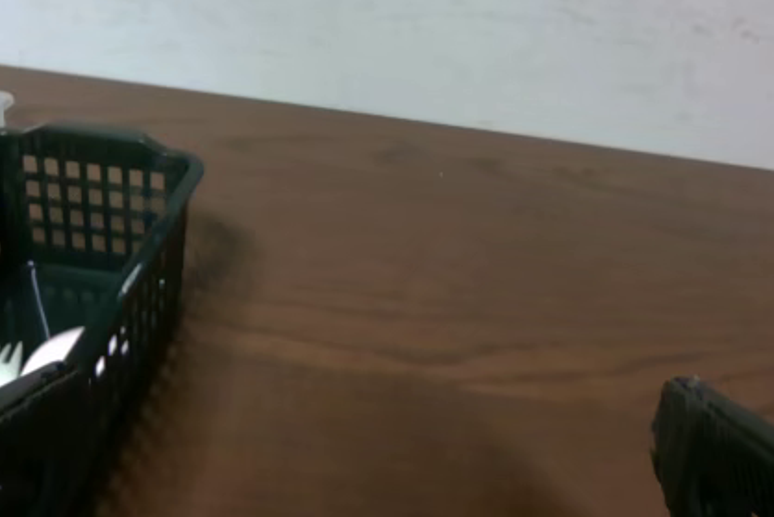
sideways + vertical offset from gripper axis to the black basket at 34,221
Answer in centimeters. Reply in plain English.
The sideways and vertical offset from the gripper's axis to the black basket at 34,221 is 19.4 centimeters left and 8.4 centimeters down.
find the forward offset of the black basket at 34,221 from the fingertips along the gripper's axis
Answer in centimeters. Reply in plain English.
The black basket at 34,221 lies ahead of the gripper tips, along the gripper axis, by 23.4 centimeters.
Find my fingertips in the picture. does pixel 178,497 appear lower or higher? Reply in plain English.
Pixel 178,497 is lower in the picture.
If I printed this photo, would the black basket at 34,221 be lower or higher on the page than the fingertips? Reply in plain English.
The black basket at 34,221 is higher in the photo.
